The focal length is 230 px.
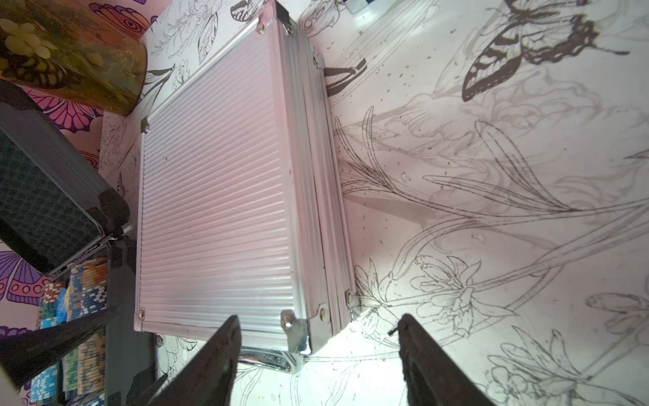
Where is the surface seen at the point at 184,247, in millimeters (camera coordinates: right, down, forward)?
(-113, 38, 191)

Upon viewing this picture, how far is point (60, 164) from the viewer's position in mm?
286

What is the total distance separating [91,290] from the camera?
0.958 ft

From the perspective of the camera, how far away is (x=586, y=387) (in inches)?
4.12

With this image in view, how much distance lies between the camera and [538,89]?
124 millimetres

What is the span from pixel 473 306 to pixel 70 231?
55.8 cm

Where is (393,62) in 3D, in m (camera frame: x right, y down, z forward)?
(0.056, -0.095, 0.171)

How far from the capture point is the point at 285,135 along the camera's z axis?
0.476 feet

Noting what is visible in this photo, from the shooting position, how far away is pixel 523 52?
0.425 ft

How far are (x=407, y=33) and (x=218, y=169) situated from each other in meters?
0.17

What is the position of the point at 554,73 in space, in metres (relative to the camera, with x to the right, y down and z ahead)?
(0.126, -0.062, 0.121)

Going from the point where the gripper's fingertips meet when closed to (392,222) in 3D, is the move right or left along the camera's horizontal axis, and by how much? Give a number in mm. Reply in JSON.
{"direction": "right", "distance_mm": 51}

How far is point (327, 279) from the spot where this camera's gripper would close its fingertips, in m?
0.05

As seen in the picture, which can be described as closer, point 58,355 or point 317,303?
point 317,303

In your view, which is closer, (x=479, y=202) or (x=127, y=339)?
(x=479, y=202)

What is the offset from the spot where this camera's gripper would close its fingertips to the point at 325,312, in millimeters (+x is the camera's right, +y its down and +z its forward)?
(3, 11, 38)

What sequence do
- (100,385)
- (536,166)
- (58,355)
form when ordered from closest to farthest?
(536,166) < (58,355) < (100,385)

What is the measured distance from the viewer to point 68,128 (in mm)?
568

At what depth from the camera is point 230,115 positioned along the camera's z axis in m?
0.18

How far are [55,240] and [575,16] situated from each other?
0.70 metres

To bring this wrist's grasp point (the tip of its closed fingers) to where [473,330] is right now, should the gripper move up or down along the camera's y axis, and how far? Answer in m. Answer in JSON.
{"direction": "down", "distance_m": 0.019}

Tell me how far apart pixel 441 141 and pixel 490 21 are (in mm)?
73

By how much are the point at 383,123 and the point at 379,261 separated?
94 millimetres

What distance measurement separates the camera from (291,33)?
16.9 cm

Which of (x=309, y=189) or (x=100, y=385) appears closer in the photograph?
(x=309, y=189)

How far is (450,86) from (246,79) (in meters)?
0.14

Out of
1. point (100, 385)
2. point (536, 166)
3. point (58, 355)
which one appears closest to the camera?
point (536, 166)
